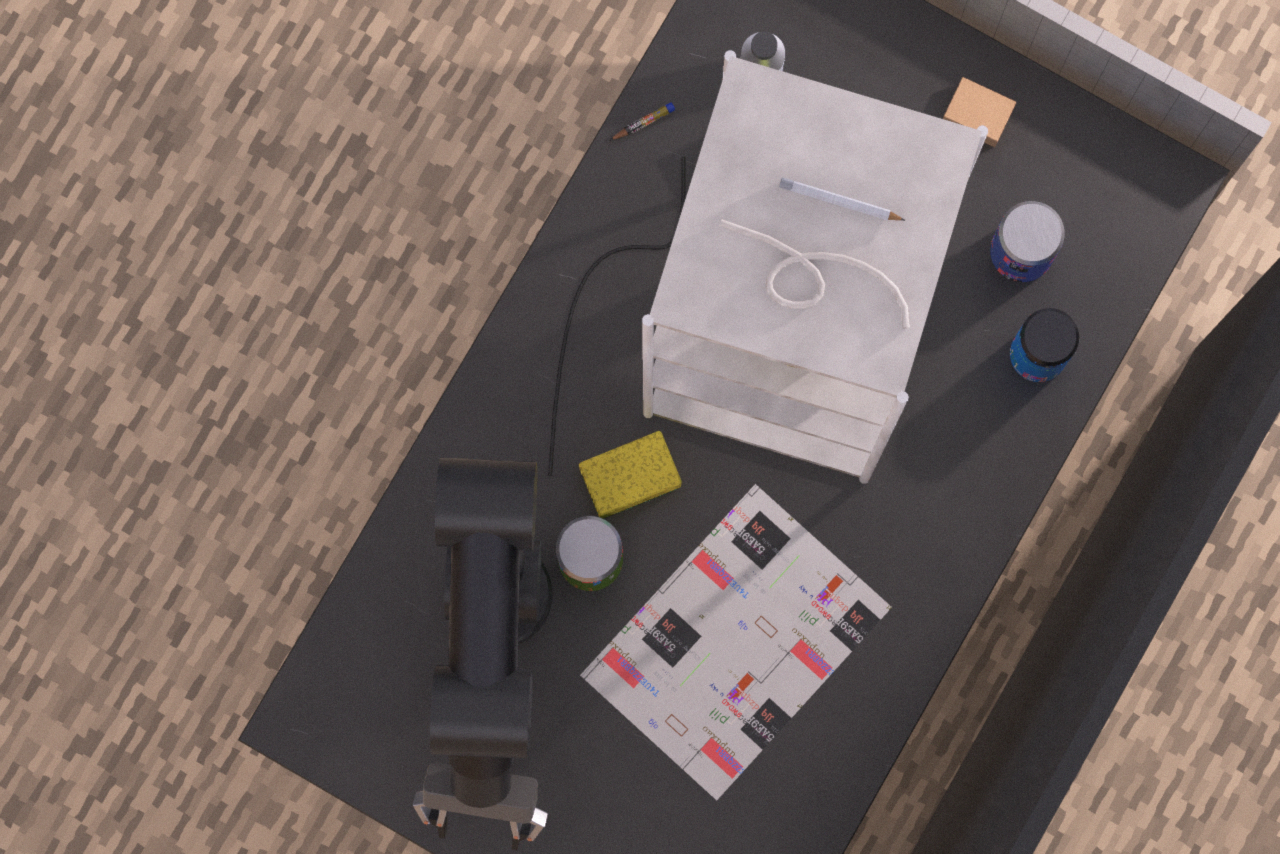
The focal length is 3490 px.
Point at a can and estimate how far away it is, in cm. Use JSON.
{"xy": [1044, 345], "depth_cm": 389.6}
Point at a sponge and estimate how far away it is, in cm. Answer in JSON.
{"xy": [630, 475], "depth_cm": 396.0}
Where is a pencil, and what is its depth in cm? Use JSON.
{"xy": [645, 121], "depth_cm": 404.9}
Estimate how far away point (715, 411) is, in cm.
399.5
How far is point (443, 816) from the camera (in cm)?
372.6
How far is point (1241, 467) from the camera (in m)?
3.400
